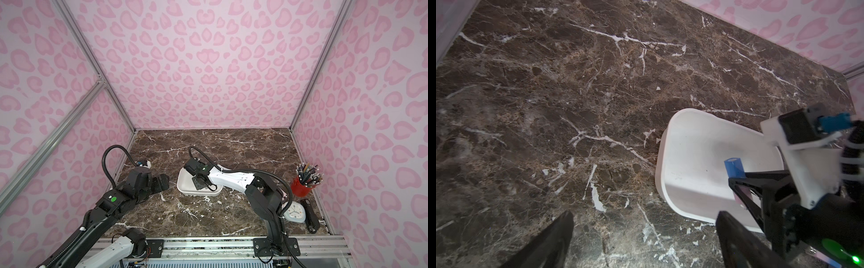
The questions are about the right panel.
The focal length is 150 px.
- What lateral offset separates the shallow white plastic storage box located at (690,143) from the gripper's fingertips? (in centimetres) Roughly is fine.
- Right 10 centimetres
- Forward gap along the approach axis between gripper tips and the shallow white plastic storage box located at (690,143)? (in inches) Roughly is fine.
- 8 inches
